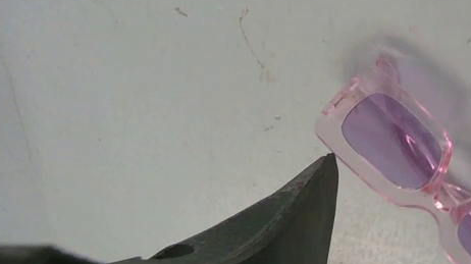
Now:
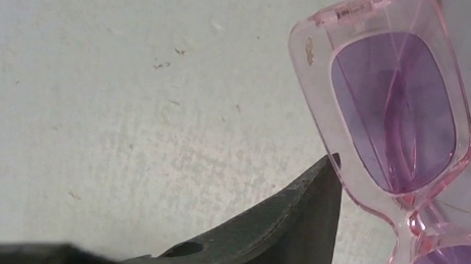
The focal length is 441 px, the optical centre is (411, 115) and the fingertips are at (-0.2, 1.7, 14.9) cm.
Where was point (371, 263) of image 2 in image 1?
[421, 252]
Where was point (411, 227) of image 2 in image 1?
[440, 207]
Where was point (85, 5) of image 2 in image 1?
[223, 99]
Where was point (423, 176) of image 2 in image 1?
[430, 174]
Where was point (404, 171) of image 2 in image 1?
[419, 175]
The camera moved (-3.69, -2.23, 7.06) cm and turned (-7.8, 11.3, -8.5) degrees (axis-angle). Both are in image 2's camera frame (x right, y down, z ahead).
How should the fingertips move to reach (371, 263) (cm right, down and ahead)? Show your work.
In image 1: (421, 252)
Lens distortion: small
Corrected for the turn = (421, 252) rotated by (7.8, -11.3, 8.5) degrees = (319, 184)
Parallax in y = 184 - 263 = -79 px
Pixels from centre = 184 - 115 = 69 px
Depth = (focal length · move down - pixels from centre · move ahead) / parallax = (441 · (-2.23) - 69 · 7.06) / (-79) = (-983.43 - 487.14) / (-79) = -1470.57 / (-79) = 18.6 cm
Right of the camera = (x - centre x) · depth / focal length = (371 - 411) · 18.6 / 441 = -1.7 cm
Down from the camera = (y - centre y) · depth / focal length = (263 - 115) · 18.6 / 441 = 6.2 cm
From the fingertips = (right, down, depth) - fingertips = (-1.7, 6.2, 18.6) - (-0.2, 1.7, 14.9) = (-1.5, 4.5, 3.7) cm
Between the fingers? no
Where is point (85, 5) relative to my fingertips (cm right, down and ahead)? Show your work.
In image 1: (223, 99)
Lens distortion: small, but there's too little parallax to triangulate reliably
Estimated depth ≈ 14.3 cm
Right of the camera = (x - centre x) · depth / focal length = (85 - 411) · 14.3 / 441 = -10.6 cm
Down from the camera = (y - centre y) · depth / focal length = (5 - 115) · 14.3 / 441 = -3.6 cm
From the fingertips = (right, down, depth) - fingertips = (-10.6, -3.6, 14.3) - (-0.2, 1.7, 14.9) = (-10.4, -5.3, -0.6) cm
Between the fingers? no
